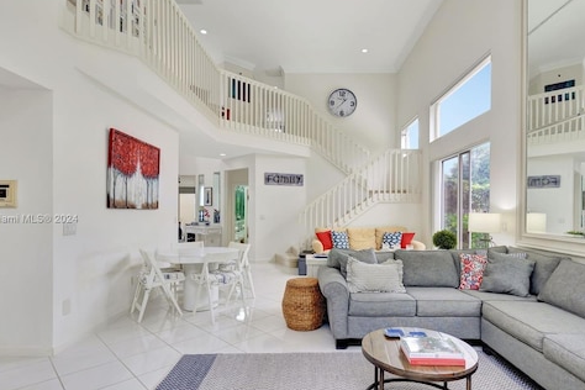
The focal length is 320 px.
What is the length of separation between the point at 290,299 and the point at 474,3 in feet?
16.0

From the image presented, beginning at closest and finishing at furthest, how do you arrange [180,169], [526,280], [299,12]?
1. [526,280]
2. [299,12]
3. [180,169]

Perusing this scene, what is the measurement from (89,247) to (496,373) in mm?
3859

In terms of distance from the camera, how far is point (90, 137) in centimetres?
340

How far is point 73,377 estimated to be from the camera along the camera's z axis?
95.1 inches

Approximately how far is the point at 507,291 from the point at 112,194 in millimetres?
4175

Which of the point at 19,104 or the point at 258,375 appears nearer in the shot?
the point at 258,375

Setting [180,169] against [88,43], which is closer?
[88,43]

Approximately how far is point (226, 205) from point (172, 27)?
536cm

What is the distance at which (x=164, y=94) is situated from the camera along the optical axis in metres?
3.99

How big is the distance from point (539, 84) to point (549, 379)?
2.92 meters

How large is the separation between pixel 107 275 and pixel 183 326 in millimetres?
996

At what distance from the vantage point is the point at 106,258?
11.7 feet

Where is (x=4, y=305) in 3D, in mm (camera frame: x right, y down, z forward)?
(-2438, 956, 2835)

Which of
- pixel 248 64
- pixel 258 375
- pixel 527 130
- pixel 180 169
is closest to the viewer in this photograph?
pixel 258 375

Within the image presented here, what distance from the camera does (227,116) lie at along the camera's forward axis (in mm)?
6839

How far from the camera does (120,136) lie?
12.5 feet

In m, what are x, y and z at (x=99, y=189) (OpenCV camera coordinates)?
(-1.99, -0.04, 3.49)

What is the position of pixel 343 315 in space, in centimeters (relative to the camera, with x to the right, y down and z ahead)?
(47, 109, 277)

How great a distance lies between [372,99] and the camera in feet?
28.3

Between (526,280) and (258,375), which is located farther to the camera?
(526,280)

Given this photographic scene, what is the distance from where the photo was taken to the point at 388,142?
860 centimetres

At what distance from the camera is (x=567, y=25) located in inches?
117
